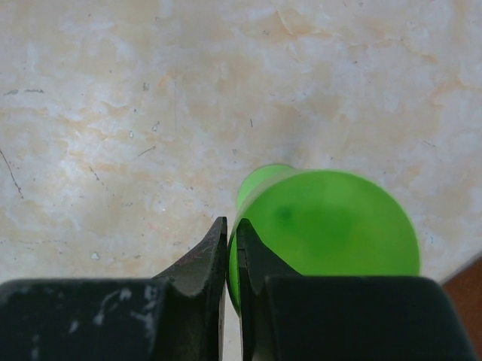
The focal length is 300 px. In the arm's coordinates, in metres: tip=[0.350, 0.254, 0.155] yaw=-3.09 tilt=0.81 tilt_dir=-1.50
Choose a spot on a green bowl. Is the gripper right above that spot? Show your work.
Green bowl: pixel (328, 221)
Going straight down, the gripper lands at: (237, 195)
Gap right in the image ~ 0.056 m
Gap up in the image ~ -0.004 m
Image right, in the arm's axes = (cos(yaw), sin(yaw)) = (cos(-3.09), sin(-3.09)) = (-0.999, -0.052)
Image up, in the arm's axes = (-sin(yaw), cos(yaw)) = (0.052, -0.999)
Move = gap right * image right + gap up * image up = 0.056 * (-0.999, -0.052) + (-0.004) * (0.052, -0.999) = (-0.056, 0.001) m
New position = tip + move = (0.350, 0.254) + (-0.056, 0.001) = (0.294, 0.255) m
Distance to move = sqrt((-0.056)**2 + 0.001**2) = 0.056 m
Lined up (within 0.02 m)? 0.056 >= 0.02, so no
